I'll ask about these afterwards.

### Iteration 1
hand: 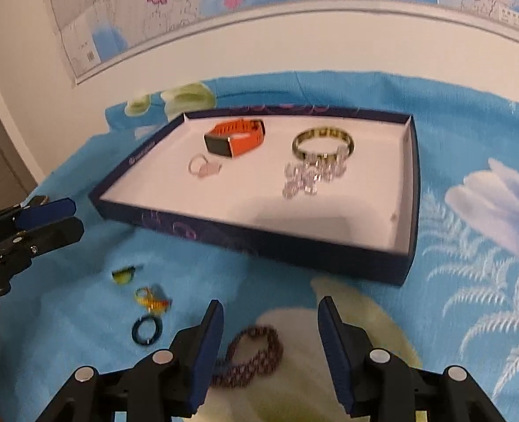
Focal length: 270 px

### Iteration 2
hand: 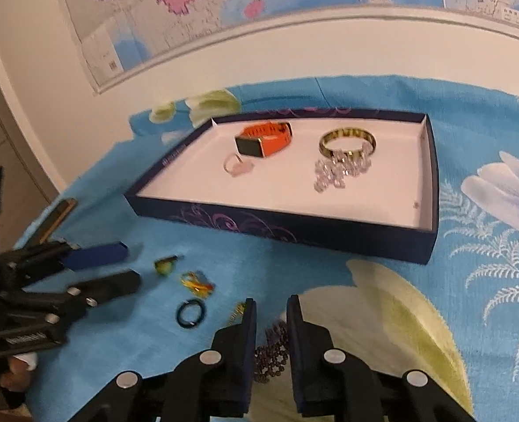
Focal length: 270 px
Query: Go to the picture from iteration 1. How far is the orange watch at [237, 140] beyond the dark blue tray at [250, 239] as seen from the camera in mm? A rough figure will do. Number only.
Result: 104
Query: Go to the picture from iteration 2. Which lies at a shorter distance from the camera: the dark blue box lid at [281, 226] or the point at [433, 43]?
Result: dark blue box lid at [281, 226]
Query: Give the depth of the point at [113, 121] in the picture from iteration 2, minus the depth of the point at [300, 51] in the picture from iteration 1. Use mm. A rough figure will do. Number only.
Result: 318
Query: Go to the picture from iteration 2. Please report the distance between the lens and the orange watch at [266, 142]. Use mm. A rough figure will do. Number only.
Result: 292
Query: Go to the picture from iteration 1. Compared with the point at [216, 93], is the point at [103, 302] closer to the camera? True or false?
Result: True.
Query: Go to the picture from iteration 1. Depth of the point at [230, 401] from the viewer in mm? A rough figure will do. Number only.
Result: 114
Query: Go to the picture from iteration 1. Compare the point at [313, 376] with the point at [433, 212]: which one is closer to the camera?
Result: point at [313, 376]
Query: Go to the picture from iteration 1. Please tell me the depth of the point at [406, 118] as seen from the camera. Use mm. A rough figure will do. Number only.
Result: 237
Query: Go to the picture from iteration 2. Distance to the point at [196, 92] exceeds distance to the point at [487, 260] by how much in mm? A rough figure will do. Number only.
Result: 358
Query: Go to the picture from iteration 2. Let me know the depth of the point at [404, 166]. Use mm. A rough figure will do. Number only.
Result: 231
